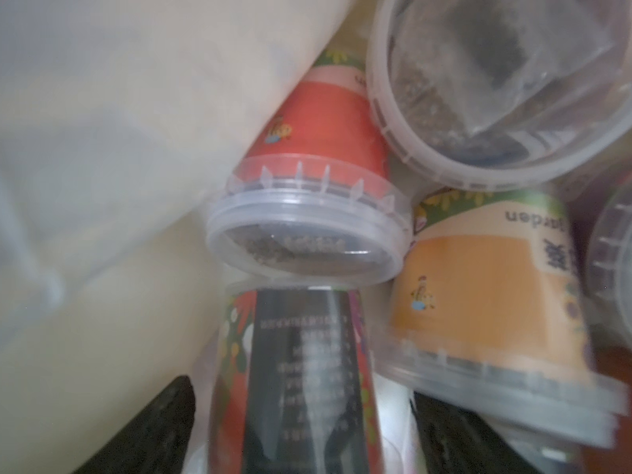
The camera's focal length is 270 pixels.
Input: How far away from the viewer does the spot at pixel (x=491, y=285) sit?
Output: 7.8 cm
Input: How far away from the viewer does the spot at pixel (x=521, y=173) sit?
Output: 7.6 cm
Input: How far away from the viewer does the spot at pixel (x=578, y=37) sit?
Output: 7.0 cm
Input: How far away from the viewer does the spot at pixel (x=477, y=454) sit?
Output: 6.4 cm
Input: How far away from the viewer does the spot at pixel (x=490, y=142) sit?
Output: 7.6 cm
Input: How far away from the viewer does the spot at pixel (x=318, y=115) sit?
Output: 7.6 cm
